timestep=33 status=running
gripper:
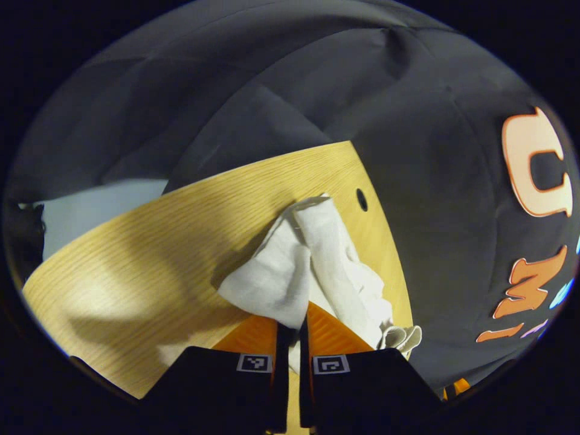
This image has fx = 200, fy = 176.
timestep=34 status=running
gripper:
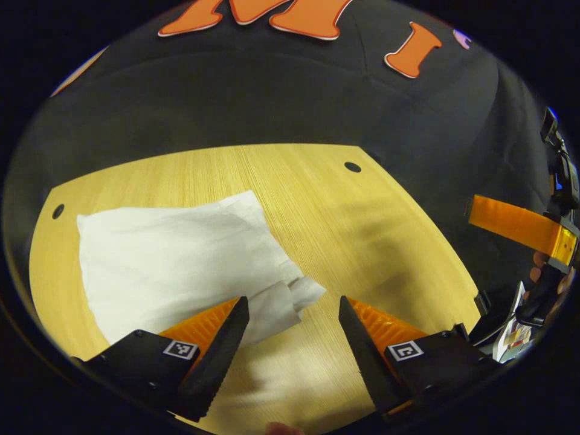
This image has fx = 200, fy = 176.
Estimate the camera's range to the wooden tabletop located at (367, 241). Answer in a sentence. The estimated depth of the wooden tabletop located at (367, 241) from the camera is 14.3 in.
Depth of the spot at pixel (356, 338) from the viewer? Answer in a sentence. As far as I can tell, the spot at pixel (356, 338) is 3.9 in from the camera.
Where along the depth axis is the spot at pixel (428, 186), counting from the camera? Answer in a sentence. As far as I can tell, the spot at pixel (428, 186) is 25.6 in from the camera.
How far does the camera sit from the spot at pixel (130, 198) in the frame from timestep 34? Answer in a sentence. As far as I can tell, the spot at pixel (130, 198) in the frame from timestep 34 is 11.9 in from the camera.
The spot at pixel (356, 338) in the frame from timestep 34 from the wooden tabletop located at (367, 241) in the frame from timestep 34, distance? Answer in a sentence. Between the spot at pixel (356, 338) in the frame from timestep 34 and the wooden tabletop located at (367, 241) in the frame from timestep 34, the distance is 11.4 in.
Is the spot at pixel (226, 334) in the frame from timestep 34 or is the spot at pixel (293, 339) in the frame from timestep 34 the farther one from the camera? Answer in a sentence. Of the two, the spot at pixel (226, 334) in the frame from timestep 34 and the spot at pixel (293, 339) in the frame from timestep 34, the farther is the spot at pixel (293, 339) in the frame from timestep 34.
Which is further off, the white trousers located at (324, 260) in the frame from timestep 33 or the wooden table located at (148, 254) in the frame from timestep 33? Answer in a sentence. Between the white trousers located at (324, 260) in the frame from timestep 33 and the wooden table located at (148, 254) in the frame from timestep 33, the more distant from the lens is the white trousers.
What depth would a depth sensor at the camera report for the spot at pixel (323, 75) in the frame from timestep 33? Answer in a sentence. Looking through the camera, the spot at pixel (323, 75) in the frame from timestep 33 is about 12.4 in away.
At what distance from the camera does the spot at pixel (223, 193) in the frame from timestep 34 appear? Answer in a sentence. The camera sees the spot at pixel (223, 193) in the frame from timestep 34 at a depth of 14.0 in.
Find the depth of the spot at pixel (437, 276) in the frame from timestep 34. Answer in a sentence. Looking through the camera, the spot at pixel (437, 276) in the frame from timestep 34 is about 13.7 in away.
